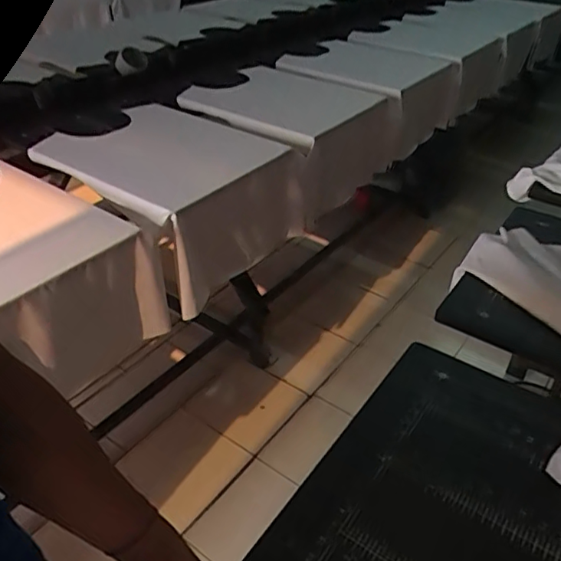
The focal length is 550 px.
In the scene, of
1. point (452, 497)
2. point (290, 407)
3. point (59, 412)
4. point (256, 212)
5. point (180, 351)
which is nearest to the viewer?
point (59, 412)

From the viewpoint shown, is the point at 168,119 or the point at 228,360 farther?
the point at 228,360

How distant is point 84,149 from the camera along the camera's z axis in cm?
145.2

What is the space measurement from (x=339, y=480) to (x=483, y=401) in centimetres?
22.0

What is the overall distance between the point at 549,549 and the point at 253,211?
39.90 inches

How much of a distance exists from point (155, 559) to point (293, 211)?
104.7 cm

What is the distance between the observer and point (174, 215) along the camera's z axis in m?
1.129

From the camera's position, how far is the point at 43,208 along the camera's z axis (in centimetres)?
113.0

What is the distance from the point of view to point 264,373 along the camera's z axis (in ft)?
6.568

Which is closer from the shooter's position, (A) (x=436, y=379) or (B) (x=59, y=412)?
(B) (x=59, y=412)

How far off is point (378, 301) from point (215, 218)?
1410 mm

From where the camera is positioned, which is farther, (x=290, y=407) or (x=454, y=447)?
(x=290, y=407)

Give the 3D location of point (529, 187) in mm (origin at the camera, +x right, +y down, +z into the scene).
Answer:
(543, -203, 1207)

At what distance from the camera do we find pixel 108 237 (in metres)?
1.074

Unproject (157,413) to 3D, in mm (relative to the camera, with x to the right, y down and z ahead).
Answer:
(-427, 462, 1928)

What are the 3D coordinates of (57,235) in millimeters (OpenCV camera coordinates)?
(-449, -90, 1114)

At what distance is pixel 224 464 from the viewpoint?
1.752 metres

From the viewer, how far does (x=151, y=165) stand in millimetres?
1496

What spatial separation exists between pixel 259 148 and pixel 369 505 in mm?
1118

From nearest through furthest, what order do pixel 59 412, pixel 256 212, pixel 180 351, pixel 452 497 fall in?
pixel 59 412 → pixel 452 497 → pixel 256 212 → pixel 180 351

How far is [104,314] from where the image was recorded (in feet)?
3.633

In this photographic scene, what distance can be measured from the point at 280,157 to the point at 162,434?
98.0 centimetres

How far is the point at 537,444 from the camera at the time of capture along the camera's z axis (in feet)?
2.086
